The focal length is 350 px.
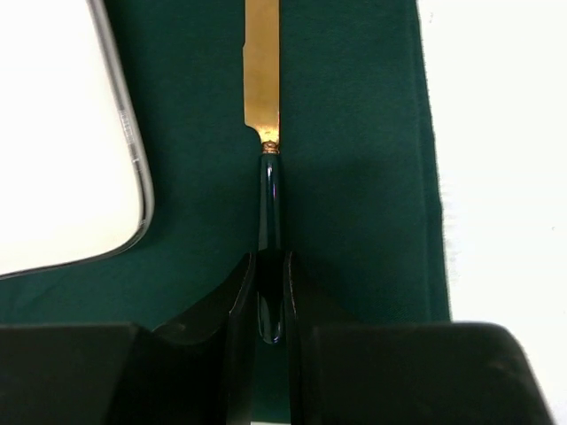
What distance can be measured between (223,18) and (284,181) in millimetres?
70

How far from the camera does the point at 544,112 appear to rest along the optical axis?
0.13 m

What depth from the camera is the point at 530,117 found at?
12.8 cm

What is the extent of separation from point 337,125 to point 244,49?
48mm

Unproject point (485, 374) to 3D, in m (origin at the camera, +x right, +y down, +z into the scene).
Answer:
(0.018, 0.014, 0.031)

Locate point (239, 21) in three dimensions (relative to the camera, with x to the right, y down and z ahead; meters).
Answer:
(-0.018, -0.077, 0.138)

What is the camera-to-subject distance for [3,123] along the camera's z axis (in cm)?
16.5

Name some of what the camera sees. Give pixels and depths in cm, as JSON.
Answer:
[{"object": "knife", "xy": [263, 80], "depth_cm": 13.8}]

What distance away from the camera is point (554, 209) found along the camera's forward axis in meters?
0.13

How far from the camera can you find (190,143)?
153 mm

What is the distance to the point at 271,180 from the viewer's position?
5.58 inches

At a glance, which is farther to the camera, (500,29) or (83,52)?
(83,52)

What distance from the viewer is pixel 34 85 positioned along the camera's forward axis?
15.7 cm

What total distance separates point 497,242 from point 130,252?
0.535 feet

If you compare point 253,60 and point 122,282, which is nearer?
point 253,60

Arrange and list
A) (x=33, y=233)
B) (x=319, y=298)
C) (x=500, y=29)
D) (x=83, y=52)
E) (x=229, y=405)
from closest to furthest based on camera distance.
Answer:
(x=229, y=405) → (x=319, y=298) → (x=500, y=29) → (x=83, y=52) → (x=33, y=233)

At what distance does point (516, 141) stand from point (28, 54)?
0.21 metres

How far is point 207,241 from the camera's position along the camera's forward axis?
0.16m
